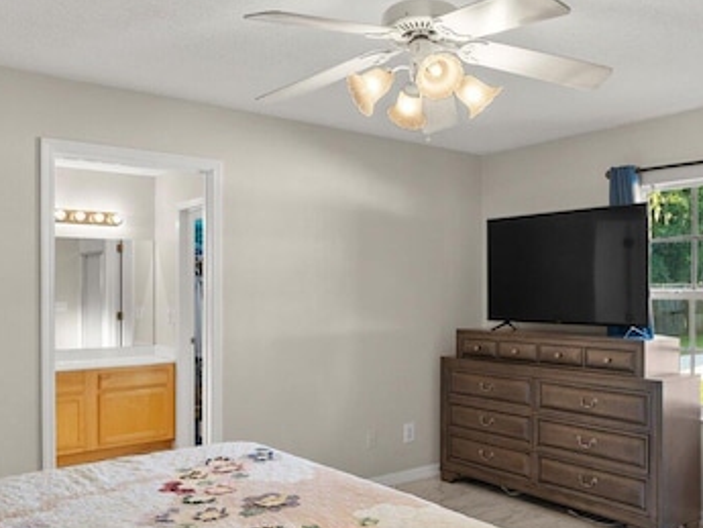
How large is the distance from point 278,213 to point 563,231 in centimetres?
182

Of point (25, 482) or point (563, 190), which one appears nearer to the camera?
point (25, 482)

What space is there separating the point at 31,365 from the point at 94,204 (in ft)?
8.00

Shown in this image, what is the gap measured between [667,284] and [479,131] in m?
1.56

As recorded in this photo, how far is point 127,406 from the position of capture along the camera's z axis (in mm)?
5019

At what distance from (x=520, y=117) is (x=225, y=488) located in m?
2.85

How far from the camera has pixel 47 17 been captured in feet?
9.08

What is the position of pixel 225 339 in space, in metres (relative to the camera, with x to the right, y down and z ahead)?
(-0.73, 0.45, 4.01)

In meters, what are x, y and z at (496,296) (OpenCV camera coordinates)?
(1.04, 0.24, 4.76)

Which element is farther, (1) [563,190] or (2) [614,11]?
(1) [563,190]

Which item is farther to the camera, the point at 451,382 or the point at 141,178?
the point at 141,178

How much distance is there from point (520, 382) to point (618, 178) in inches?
56.0

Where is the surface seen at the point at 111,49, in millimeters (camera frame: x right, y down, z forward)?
(-1056, -941, 3119)

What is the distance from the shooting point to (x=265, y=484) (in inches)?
91.1

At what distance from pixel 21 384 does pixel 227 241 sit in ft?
4.30

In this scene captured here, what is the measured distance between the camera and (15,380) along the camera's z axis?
3.39 metres

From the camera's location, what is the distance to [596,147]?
175 inches

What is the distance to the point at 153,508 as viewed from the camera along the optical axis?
2.08 metres

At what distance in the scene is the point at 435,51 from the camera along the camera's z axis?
214 centimetres

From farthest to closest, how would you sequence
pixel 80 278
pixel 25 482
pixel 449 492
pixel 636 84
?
pixel 80 278 → pixel 449 492 → pixel 636 84 → pixel 25 482

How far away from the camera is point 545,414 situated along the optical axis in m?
4.07

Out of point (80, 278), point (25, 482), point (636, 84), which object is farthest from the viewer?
point (80, 278)

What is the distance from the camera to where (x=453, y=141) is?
4810 millimetres
